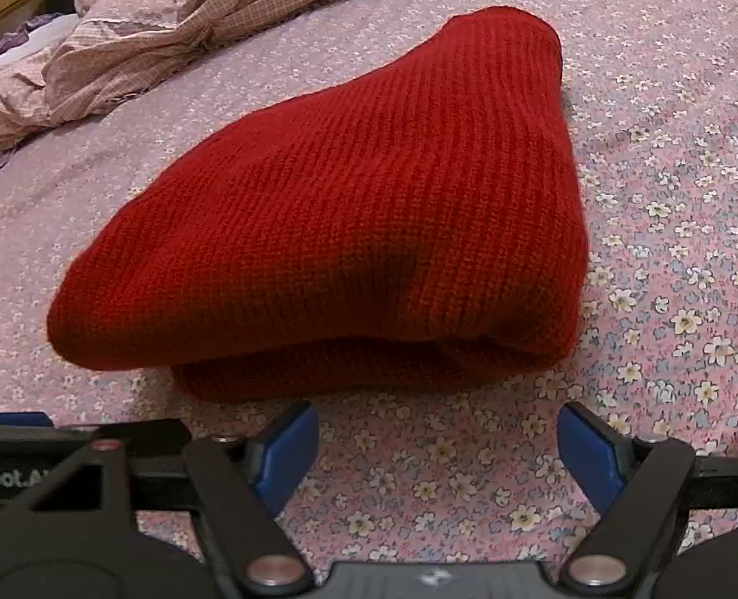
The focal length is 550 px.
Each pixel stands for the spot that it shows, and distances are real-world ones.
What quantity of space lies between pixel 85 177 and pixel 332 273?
0.524 m

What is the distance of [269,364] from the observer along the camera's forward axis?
0.758ft

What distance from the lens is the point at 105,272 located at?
216mm

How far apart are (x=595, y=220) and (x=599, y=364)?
79 millimetres

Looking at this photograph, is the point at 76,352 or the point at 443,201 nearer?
the point at 443,201

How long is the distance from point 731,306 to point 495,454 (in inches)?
4.50

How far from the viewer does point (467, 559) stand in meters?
0.180

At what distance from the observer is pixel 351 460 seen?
0.728 ft

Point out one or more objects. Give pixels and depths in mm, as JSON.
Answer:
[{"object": "sweater", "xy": [356, 209], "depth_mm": 178}]

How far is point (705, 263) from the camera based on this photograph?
0.672 feet

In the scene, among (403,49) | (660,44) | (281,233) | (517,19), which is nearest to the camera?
(281,233)

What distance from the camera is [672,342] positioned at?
19.4 cm

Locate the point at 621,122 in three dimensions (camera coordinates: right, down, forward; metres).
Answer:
(0.145, -0.104, 0.285)

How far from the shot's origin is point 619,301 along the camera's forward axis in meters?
0.216

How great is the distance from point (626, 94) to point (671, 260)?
14.8cm

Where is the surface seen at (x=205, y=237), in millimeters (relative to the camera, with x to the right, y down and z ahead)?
(-63, -23, 203)

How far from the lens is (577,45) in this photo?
1.201 ft

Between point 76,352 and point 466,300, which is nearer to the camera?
point 466,300
